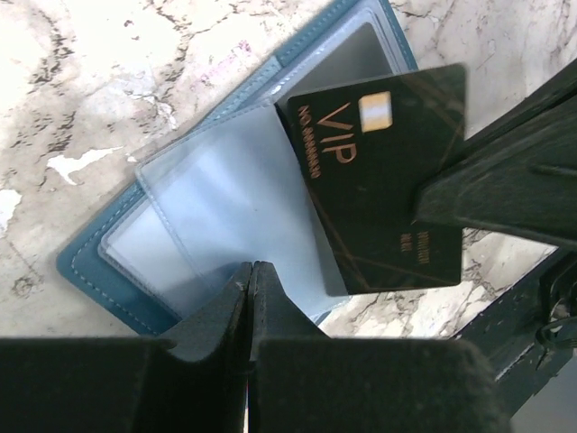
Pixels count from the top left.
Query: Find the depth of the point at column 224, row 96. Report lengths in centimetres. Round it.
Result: 14 cm
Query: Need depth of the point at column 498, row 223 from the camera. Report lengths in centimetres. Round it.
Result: 13 cm
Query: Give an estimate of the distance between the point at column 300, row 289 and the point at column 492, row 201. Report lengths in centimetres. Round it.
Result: 8 cm
